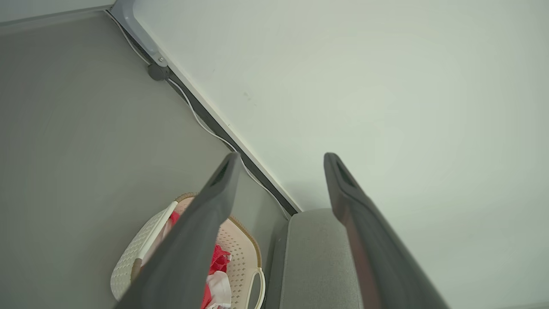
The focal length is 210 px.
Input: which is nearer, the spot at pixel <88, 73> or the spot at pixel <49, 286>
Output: spot at pixel <49, 286>
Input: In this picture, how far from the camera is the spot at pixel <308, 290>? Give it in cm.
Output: 51.8
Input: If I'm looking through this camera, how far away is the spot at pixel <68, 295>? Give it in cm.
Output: 30.2
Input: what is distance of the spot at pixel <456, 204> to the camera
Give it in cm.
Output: 75.6
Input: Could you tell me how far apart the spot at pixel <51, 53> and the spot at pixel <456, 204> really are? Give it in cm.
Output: 126.3
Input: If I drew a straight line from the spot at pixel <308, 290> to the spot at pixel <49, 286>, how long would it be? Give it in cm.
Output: 50.8
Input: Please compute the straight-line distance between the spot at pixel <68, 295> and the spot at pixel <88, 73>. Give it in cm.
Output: 43.5
